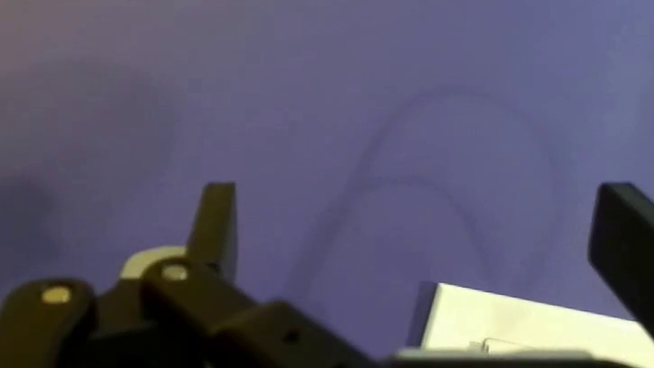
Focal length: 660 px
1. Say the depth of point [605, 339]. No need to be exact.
about 0.31m
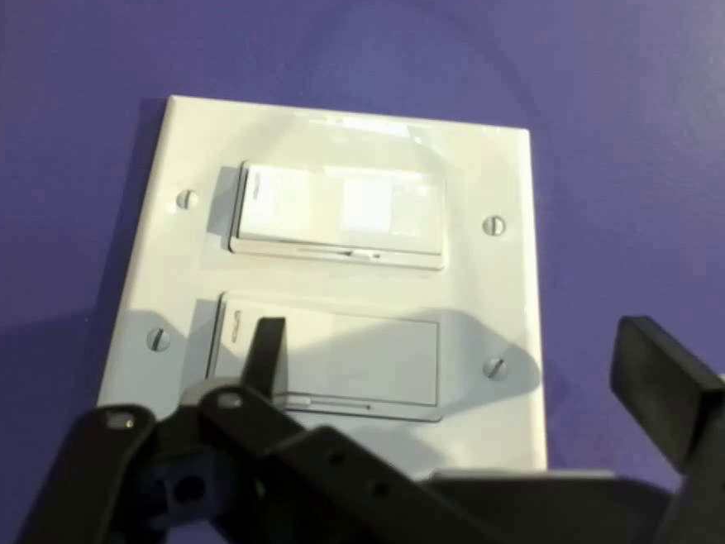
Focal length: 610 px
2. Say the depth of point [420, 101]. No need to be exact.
about 0.22m
